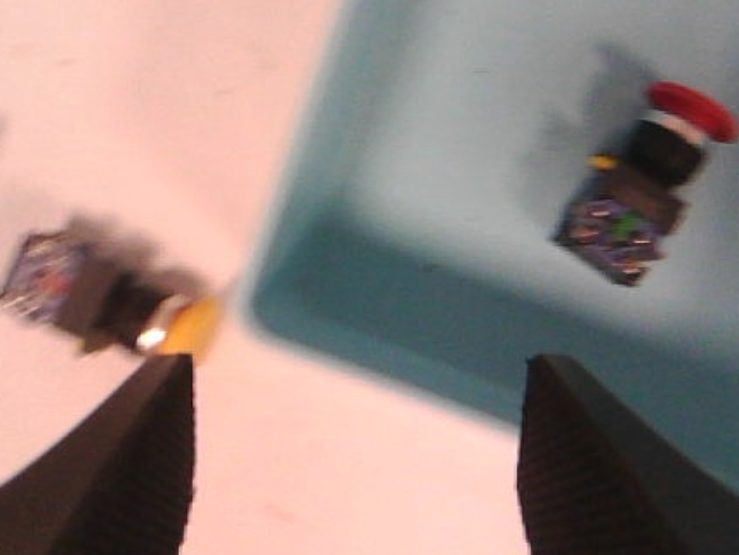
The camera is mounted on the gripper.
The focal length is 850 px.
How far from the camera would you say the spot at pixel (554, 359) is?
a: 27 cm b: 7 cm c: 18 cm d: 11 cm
d: 11 cm
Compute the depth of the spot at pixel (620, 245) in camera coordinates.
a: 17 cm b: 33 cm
b: 33 cm
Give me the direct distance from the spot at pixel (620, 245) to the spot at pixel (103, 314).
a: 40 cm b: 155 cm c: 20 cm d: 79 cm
c: 20 cm
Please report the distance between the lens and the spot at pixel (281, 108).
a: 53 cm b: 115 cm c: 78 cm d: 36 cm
d: 36 cm
